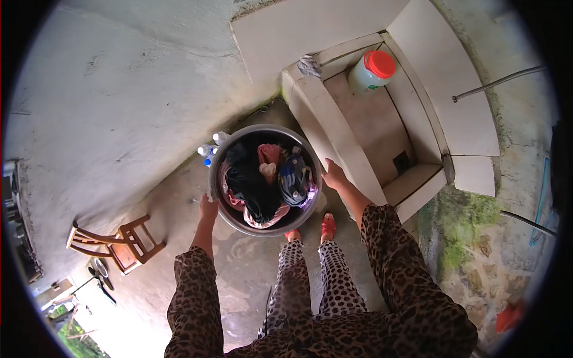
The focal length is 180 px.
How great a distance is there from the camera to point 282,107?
1094 millimetres

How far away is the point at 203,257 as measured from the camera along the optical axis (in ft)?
1.177

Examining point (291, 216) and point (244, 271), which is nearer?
point (291, 216)

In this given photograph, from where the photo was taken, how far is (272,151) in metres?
0.657

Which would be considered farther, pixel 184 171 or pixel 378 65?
pixel 184 171

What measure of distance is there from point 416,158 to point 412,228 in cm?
62.7

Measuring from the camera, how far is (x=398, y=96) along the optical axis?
2.750 ft

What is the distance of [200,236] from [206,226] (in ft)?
0.136

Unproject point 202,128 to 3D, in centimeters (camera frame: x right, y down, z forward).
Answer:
(-40.1, -19.4, 82.0)

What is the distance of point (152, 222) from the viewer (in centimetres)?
106.3

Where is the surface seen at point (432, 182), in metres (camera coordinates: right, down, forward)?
(0.792, 0.078, 0.750)

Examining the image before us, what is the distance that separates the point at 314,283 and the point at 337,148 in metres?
0.982

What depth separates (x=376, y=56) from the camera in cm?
64.7

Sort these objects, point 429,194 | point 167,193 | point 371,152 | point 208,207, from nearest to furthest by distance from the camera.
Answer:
point 208,207
point 429,194
point 371,152
point 167,193

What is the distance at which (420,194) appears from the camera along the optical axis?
74.1 cm

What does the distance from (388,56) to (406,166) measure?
27.09 inches

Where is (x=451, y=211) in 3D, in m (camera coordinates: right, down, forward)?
(1.207, 0.316, 0.887)

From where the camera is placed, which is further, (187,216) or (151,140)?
(187,216)

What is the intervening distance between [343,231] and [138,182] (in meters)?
1.345

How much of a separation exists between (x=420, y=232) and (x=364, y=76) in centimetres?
138.3

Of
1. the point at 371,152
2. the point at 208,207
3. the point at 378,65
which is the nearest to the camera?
the point at 208,207

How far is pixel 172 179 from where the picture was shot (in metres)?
1.080

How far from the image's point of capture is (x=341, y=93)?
0.947 meters
